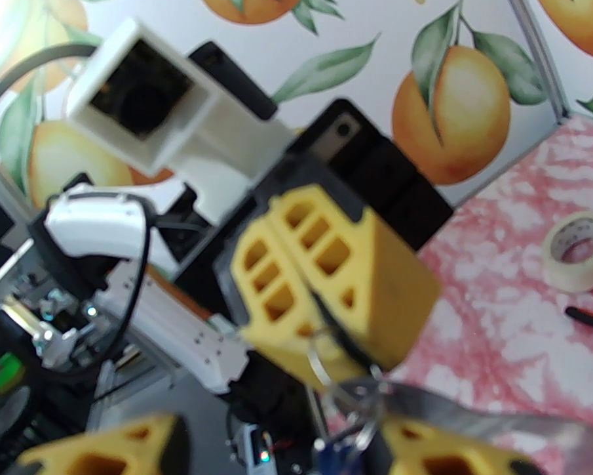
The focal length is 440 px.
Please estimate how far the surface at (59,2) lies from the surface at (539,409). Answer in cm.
90.7 centimetres
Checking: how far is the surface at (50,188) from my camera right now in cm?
70.9 centimetres
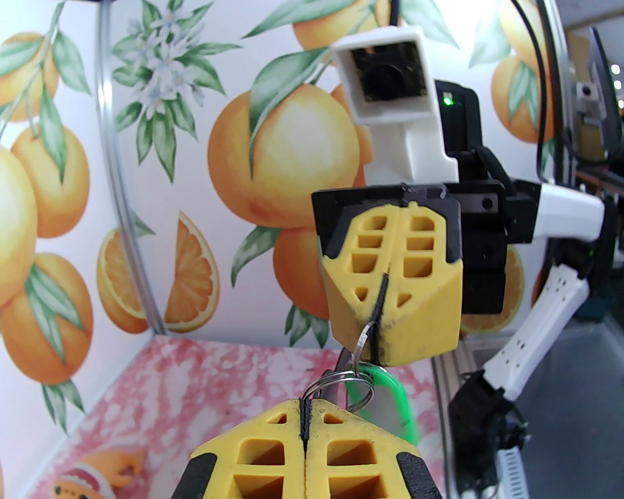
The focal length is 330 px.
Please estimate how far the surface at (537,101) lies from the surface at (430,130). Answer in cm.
57.0 centimetres
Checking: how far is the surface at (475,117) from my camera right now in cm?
20.1 centimetres
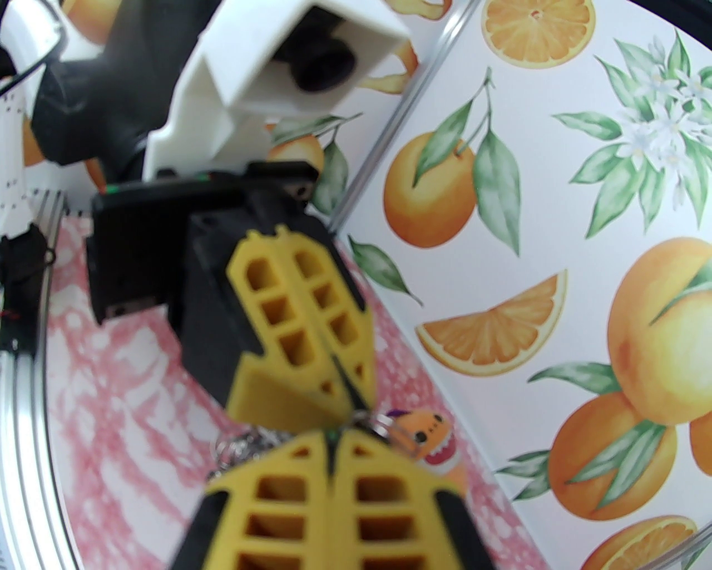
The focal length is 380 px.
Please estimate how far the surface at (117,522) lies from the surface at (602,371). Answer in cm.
73.7 centimetres
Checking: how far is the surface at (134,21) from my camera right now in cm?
12.0 centimetres
